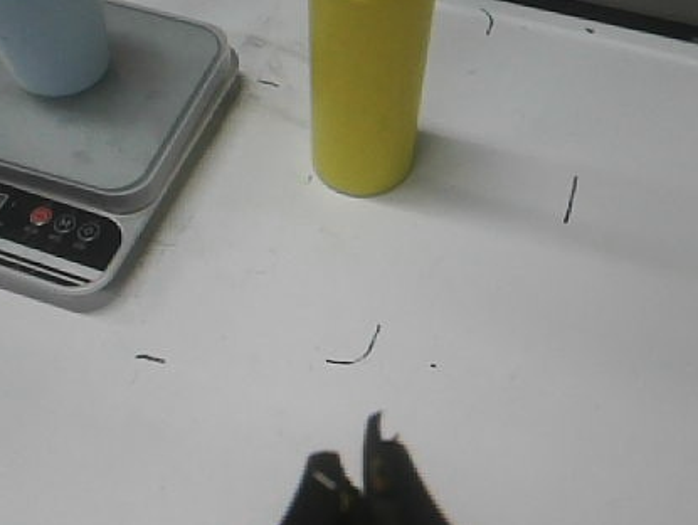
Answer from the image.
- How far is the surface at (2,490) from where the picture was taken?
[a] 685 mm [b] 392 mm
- [b]
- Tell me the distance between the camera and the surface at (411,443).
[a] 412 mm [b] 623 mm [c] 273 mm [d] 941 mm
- [a]
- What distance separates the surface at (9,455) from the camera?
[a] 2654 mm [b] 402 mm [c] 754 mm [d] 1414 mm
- [b]
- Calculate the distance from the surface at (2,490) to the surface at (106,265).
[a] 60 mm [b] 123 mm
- [b]
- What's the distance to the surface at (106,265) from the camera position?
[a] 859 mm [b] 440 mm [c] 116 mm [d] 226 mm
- [b]
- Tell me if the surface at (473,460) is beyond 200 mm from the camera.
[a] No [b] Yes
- [b]
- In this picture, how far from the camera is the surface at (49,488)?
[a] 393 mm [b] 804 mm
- [a]
